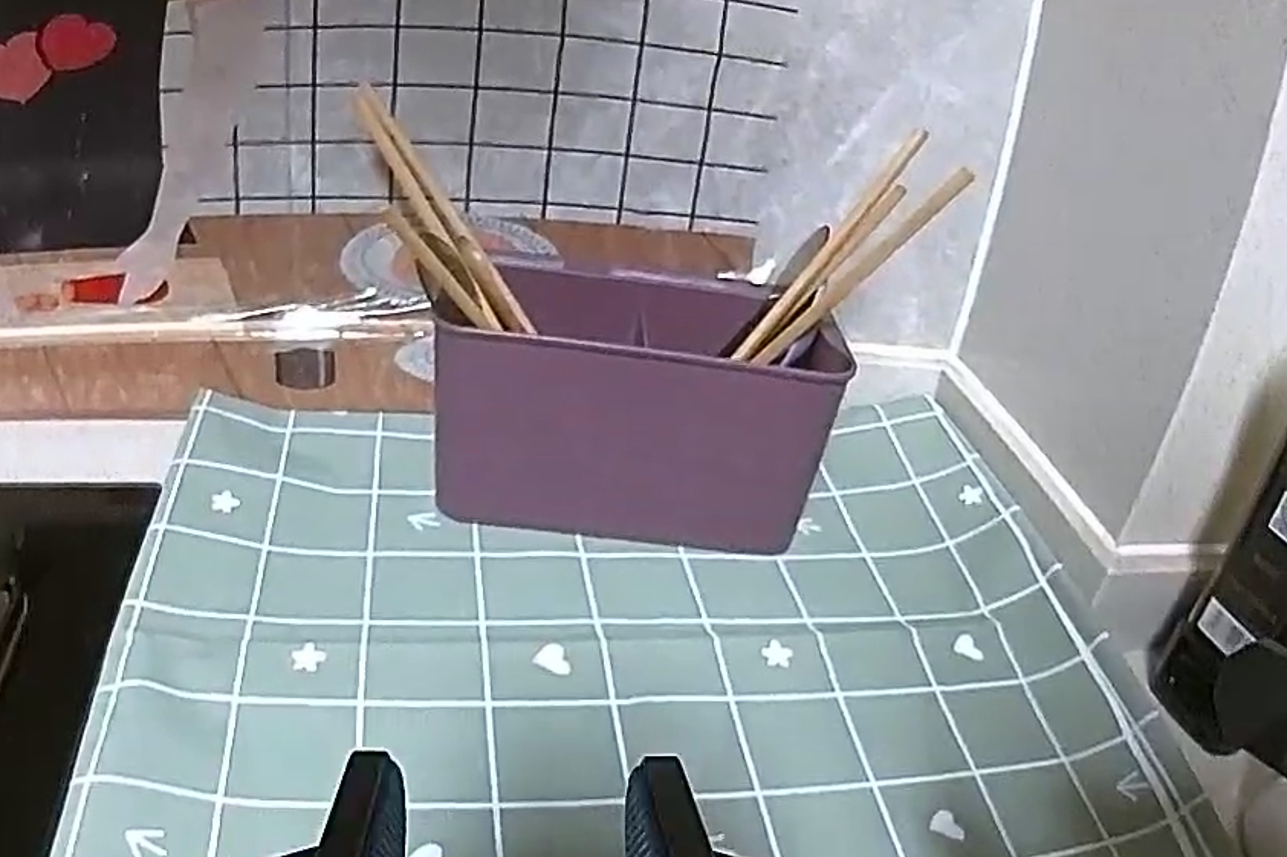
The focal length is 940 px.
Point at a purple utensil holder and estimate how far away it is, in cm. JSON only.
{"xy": [610, 420], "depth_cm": 41.3}
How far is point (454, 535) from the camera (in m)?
0.449
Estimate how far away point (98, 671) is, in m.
0.353
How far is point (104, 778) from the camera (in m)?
0.308
